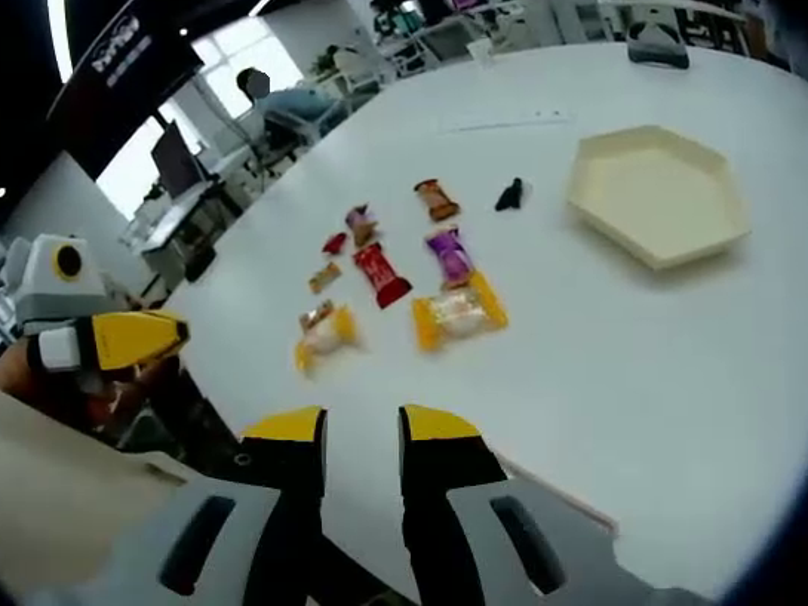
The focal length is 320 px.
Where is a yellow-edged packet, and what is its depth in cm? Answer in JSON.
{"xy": [467, 310], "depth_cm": 23.4}
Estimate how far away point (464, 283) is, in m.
0.259
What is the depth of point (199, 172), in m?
0.826
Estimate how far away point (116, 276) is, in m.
3.449
